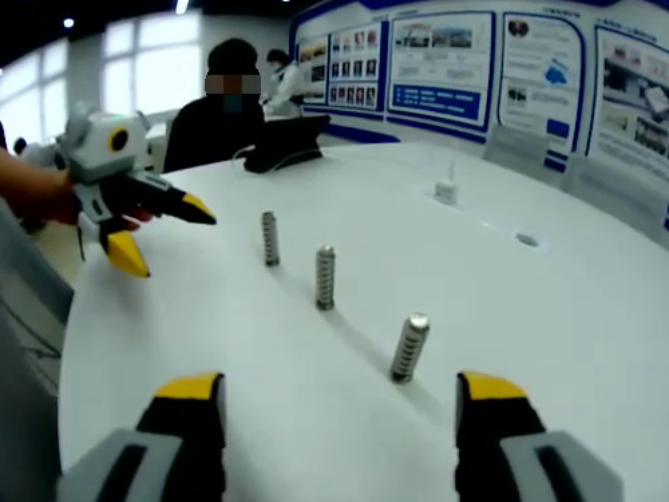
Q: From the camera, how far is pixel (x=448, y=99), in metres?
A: 2.05 m.
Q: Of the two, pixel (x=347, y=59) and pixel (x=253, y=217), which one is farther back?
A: Pixel (x=347, y=59).
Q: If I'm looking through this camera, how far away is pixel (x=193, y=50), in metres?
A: 3.12 m.
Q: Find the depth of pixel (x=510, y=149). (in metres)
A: 1.55 m.
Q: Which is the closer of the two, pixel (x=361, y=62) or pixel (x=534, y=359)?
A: Pixel (x=534, y=359).
